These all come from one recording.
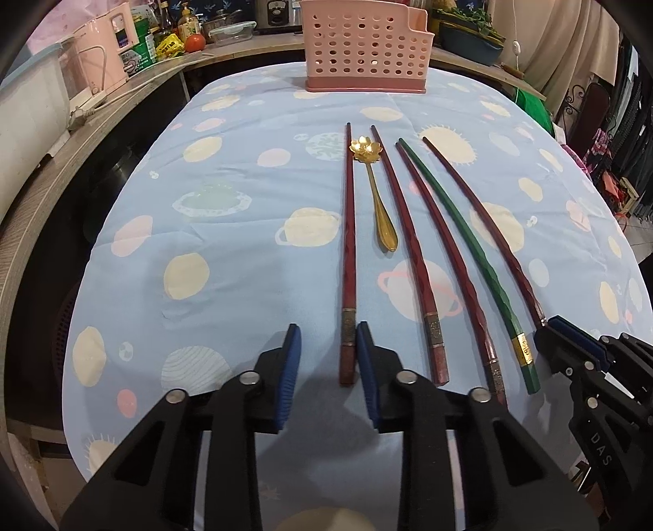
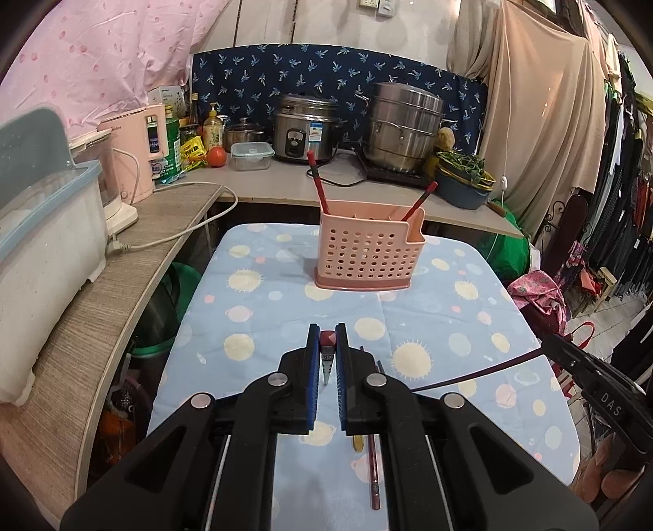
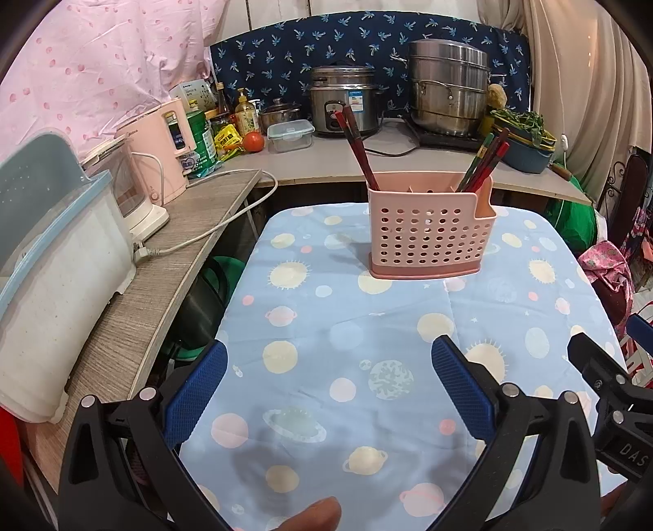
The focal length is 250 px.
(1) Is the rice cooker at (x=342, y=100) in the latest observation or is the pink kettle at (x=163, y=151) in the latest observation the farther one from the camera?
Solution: the rice cooker
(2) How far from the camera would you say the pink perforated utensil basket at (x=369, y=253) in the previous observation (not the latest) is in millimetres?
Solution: 409 millimeters
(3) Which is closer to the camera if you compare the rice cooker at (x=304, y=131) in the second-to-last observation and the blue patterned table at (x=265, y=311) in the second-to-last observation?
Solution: the blue patterned table
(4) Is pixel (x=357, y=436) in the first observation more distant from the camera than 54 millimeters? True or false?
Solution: true
